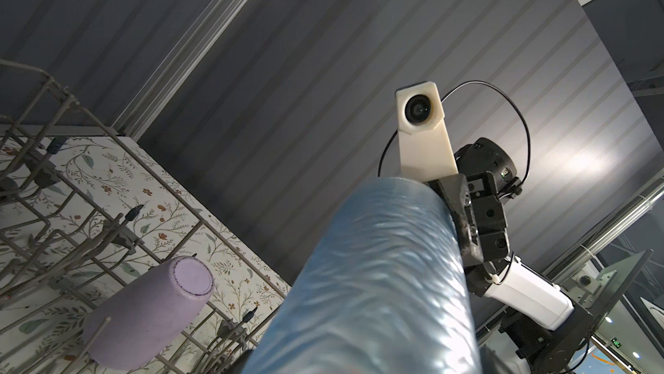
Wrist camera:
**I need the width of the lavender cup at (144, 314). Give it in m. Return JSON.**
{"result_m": 0.070}

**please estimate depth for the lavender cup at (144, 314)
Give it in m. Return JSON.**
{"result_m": 0.266}

